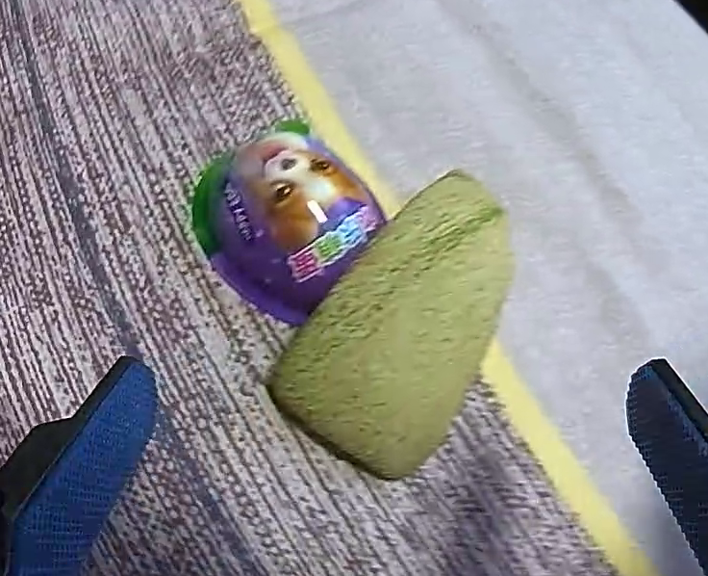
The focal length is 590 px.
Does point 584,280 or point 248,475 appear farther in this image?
point 584,280

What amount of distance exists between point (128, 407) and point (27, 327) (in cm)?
6.3

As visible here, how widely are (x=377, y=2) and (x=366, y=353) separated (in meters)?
0.146

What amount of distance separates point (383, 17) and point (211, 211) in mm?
107

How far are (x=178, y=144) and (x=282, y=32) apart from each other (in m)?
0.060

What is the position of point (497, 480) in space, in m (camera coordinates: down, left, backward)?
(0.053, -0.038, -0.152)

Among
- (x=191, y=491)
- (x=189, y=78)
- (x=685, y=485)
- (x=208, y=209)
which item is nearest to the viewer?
(x=685, y=485)

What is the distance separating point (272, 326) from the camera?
0.524ft

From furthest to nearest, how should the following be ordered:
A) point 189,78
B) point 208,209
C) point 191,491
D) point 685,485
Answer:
point 189,78
point 208,209
point 191,491
point 685,485

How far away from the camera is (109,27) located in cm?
18.6

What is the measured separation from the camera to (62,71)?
0.176 m

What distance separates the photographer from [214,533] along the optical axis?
0.136 meters

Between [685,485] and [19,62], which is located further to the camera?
[19,62]

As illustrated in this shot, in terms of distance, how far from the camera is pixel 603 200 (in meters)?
0.193

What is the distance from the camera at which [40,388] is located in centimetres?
14.0

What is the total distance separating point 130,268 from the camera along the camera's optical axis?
15.8cm

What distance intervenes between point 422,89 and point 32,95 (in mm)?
137

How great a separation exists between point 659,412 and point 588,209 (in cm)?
11.1

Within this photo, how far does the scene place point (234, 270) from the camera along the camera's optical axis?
15.9cm

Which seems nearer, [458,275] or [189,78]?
[458,275]

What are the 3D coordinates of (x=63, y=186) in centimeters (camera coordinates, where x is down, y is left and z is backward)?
(-2.8, 8.9, -16.3)

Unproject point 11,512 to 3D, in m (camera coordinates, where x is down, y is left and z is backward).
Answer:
(0.033, 0.048, -0.069)

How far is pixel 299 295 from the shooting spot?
154mm
